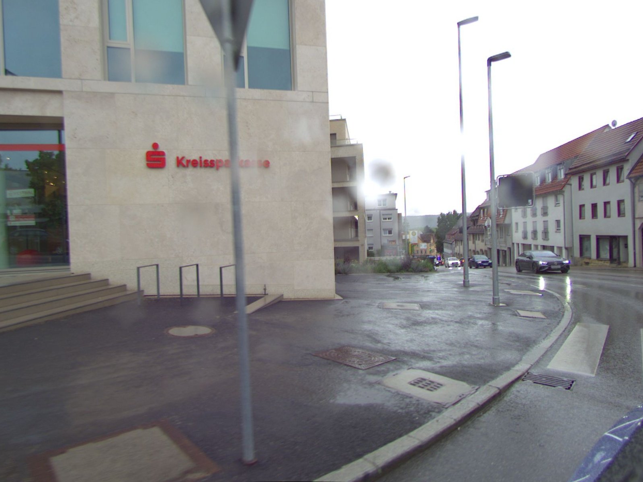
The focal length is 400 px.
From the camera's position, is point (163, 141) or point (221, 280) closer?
point (221, 280)

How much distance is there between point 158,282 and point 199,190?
2.34 metres

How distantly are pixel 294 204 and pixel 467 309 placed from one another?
4.80 metres

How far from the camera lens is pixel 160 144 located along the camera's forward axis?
30.5 feet

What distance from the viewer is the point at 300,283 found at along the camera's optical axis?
10.4 m

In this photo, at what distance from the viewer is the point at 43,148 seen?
9.15 meters

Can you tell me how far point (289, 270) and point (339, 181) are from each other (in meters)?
30.4

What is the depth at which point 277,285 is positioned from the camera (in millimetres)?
10193

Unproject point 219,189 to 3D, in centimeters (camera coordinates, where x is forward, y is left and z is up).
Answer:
(973, 254, 122)

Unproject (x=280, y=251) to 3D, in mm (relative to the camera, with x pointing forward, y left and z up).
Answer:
(10214, 1078, -260)

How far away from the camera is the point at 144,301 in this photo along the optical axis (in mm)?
8336

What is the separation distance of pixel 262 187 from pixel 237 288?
253 centimetres

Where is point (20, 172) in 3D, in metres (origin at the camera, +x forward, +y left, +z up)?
(36.63, 29.03, 6.37)

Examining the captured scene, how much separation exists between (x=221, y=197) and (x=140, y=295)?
2.92 metres

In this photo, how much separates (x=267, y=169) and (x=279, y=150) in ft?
1.86

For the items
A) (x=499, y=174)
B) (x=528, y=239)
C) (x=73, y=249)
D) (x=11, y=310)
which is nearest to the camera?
(x=11, y=310)

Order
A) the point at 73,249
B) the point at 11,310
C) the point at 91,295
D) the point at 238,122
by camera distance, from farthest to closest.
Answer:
the point at 73,249, the point at 91,295, the point at 11,310, the point at 238,122

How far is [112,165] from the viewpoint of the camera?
8.89 meters

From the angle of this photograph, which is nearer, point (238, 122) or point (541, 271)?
point (238, 122)

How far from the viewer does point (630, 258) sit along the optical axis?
34968 mm

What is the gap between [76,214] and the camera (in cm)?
878

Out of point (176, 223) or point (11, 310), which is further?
point (176, 223)

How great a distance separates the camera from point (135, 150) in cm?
912
